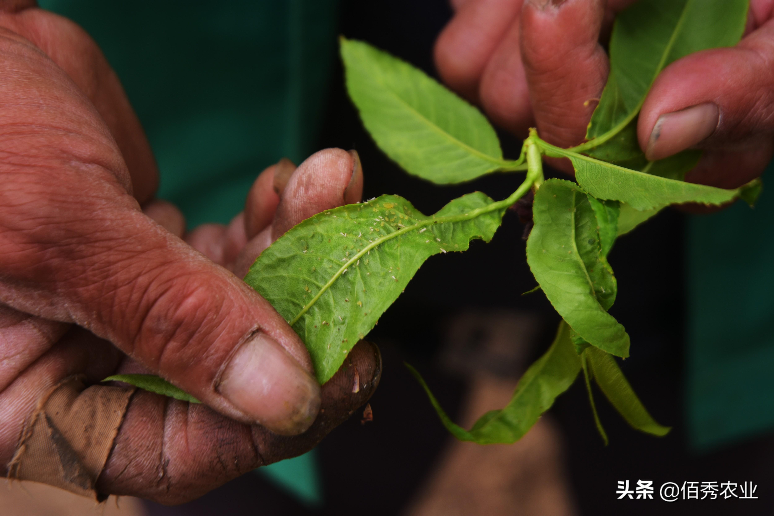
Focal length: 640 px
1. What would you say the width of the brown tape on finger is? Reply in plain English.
Edge to edge, the brown tape on finger spans 18 millimeters.
